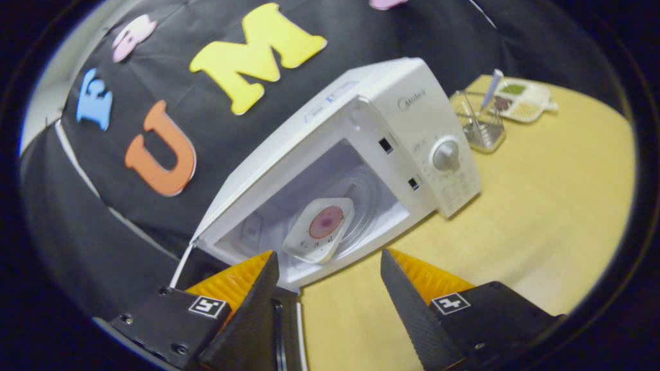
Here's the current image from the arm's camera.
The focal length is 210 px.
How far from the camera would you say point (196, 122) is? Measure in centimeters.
49.4 centimeters.
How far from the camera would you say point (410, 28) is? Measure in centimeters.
42.6 centimeters.
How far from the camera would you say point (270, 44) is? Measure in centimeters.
43.6 centimeters.
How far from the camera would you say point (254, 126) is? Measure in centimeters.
54.4 centimeters.
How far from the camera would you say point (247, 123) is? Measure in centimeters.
53.6 centimeters.
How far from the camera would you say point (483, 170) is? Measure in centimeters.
29.0 centimeters.
